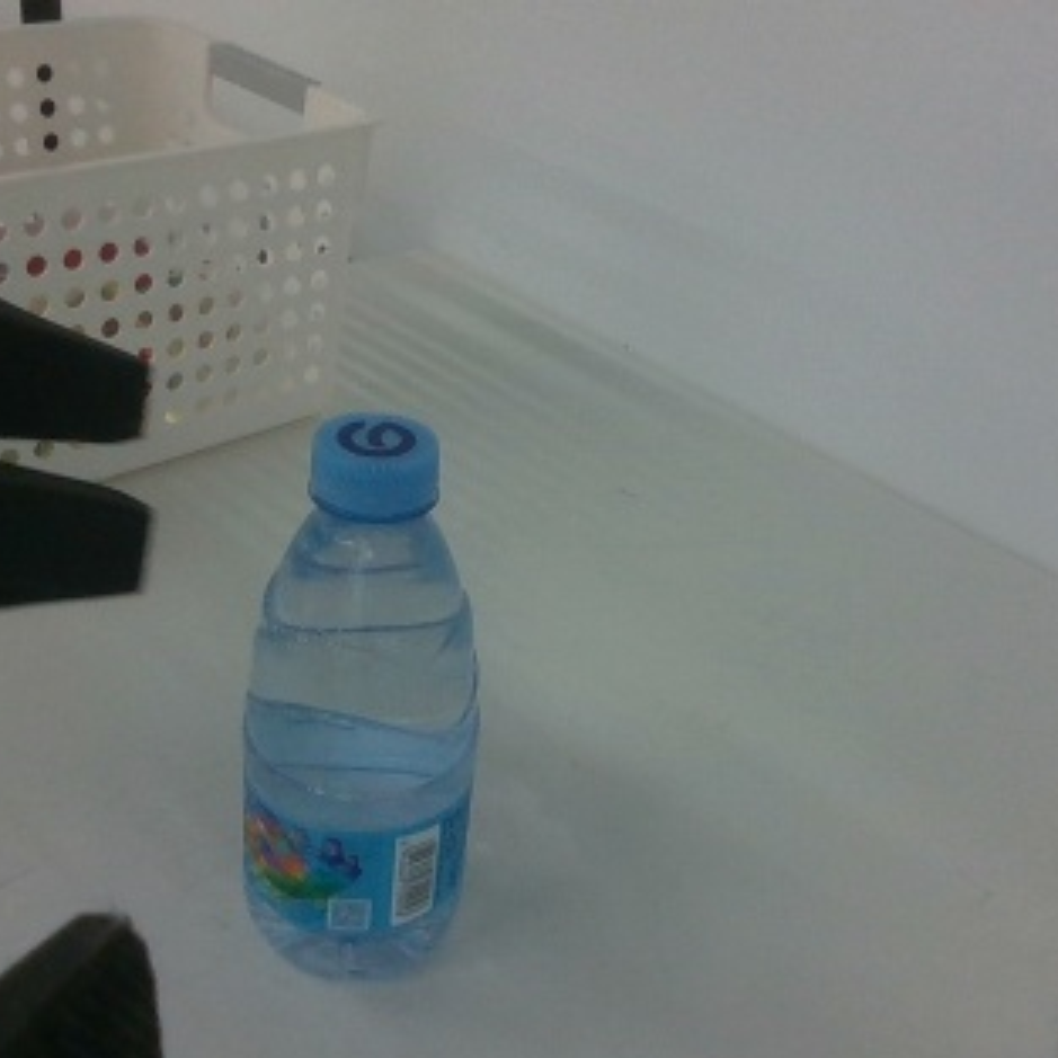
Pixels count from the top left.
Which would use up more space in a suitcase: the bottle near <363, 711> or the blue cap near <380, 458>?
the bottle
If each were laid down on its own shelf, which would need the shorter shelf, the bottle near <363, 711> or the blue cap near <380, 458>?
the blue cap
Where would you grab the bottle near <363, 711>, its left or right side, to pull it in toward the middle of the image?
right
